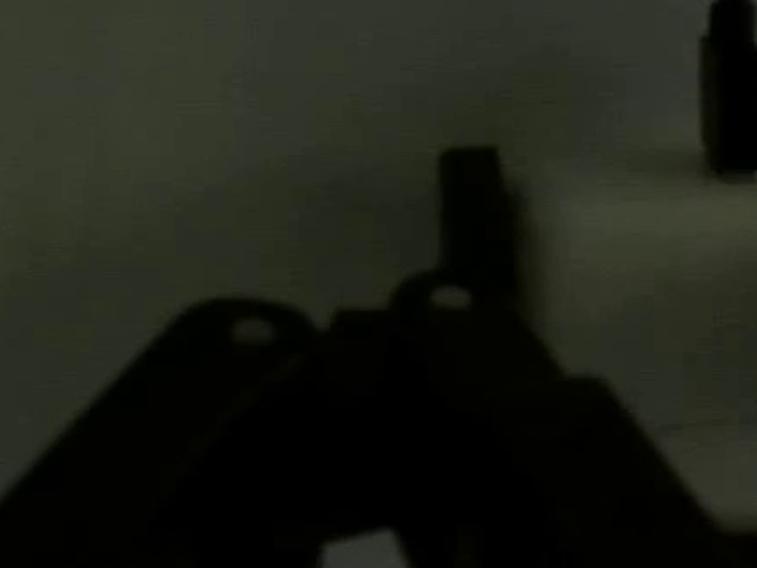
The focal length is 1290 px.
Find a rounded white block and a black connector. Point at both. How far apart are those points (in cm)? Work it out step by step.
Rounded white block: at (696, 276), depth ≈ 15.5 cm
Black connector: at (734, 69), depth ≈ 16.3 cm
Difference in the image plane ≈ 2.6 cm
Depth difference = 16.3 − 15.5 = 0.8 cm
Straight-line distance = √(difference in the image plane² + depth difference²) = √(2.6² + 0.8²) = 2.7 cm
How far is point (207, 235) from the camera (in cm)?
18.5
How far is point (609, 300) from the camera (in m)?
0.155
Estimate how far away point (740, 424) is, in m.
0.159
